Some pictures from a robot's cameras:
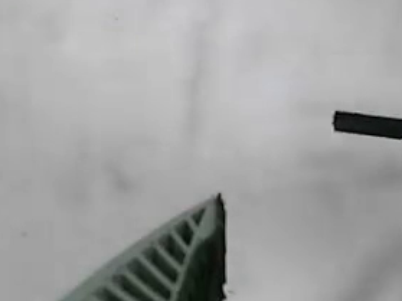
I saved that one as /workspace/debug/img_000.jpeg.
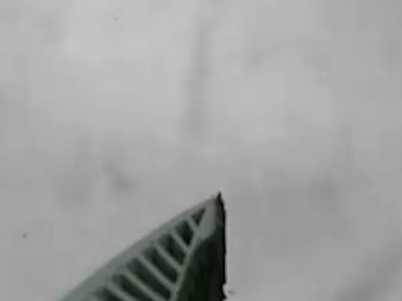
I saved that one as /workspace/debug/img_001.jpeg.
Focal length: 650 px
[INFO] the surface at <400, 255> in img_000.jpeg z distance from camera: 15 centimetres
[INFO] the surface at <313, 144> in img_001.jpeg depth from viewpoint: 15 centimetres
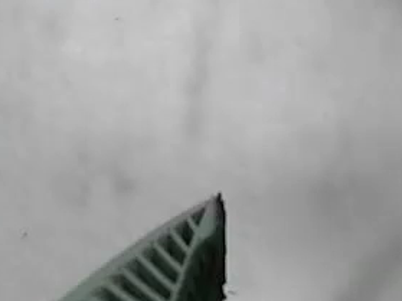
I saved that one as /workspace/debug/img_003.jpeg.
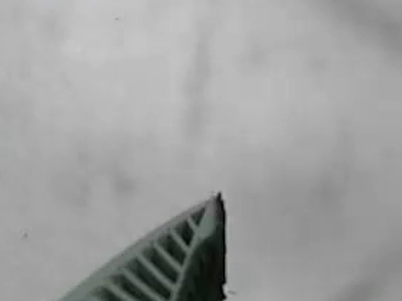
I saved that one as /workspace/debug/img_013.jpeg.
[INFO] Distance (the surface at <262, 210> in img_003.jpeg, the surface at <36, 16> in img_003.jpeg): 7 centimetres
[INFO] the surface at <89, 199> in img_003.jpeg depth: 16 centimetres
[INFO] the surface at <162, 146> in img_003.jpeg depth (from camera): 15 centimetres
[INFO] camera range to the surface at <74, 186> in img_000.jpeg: 16 centimetres
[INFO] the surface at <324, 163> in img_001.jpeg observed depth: 15 centimetres
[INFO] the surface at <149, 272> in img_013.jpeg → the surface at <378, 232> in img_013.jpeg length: 6 centimetres
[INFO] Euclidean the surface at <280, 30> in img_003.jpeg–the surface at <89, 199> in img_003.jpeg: 6 centimetres
